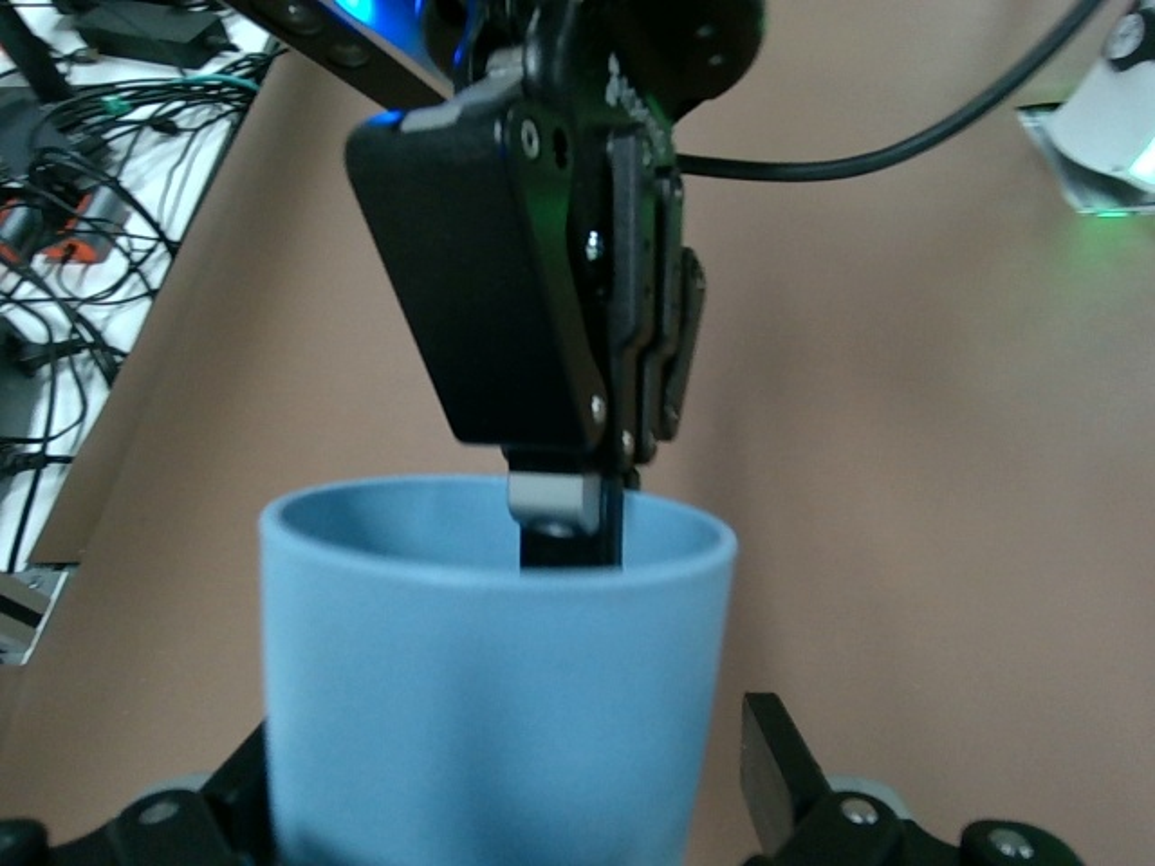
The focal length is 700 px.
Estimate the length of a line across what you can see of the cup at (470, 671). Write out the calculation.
Actual size ≈ 8.2 cm
Endpoints: (266, 671), (715, 671)
Apparent size = 715 - 266 = 449 px
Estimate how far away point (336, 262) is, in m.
0.708
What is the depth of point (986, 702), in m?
0.442
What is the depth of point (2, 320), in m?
0.656
